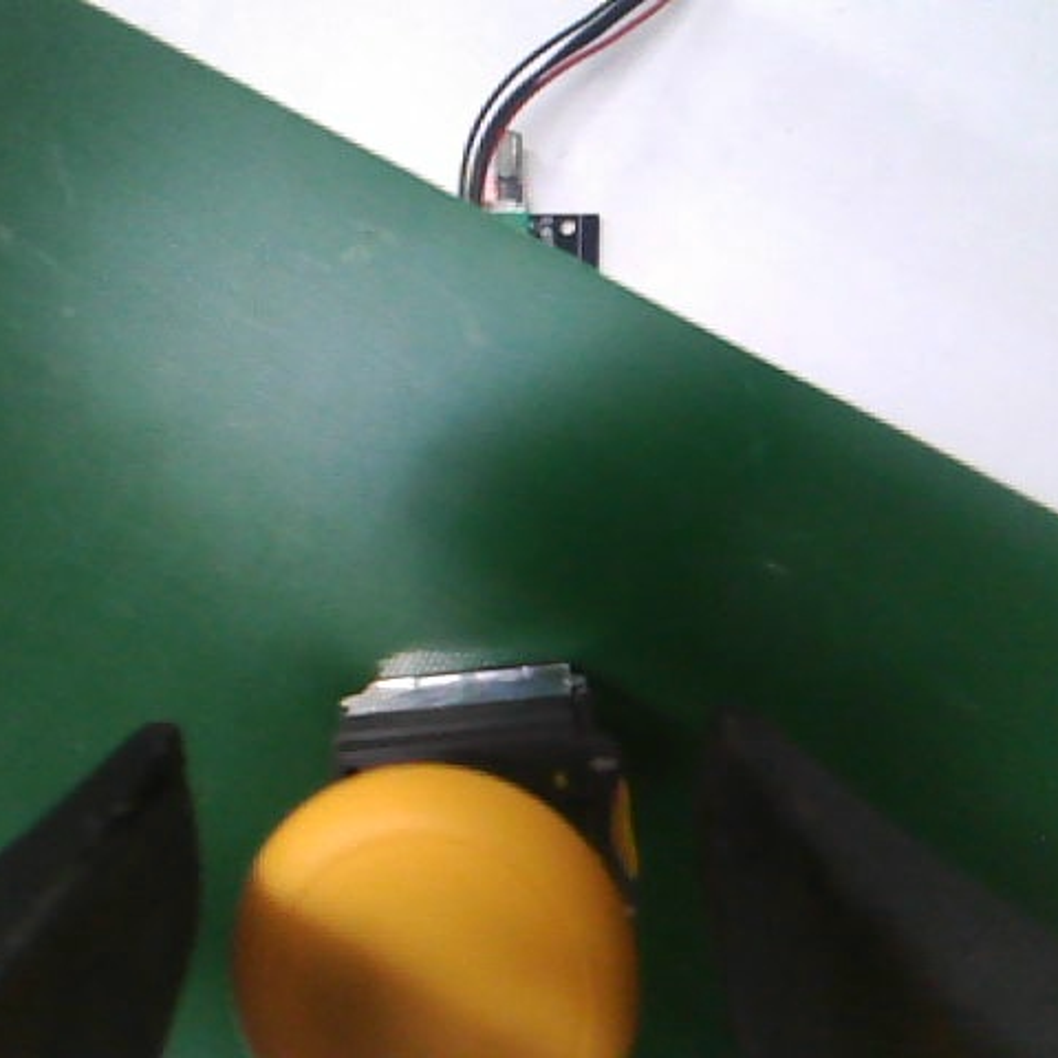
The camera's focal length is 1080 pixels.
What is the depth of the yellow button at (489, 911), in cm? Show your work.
Actual span ≈ 3.8 cm
Edges: (241, 911), (624, 911)
Apparent span = 624 - 241 = 383 px
Distance from the camera = focal length × actual span / apparent span = 1080 × 3.8 / 383 = 10.7 cm
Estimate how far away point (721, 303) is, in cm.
22.4
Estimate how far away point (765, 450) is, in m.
0.16
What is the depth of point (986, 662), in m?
0.16
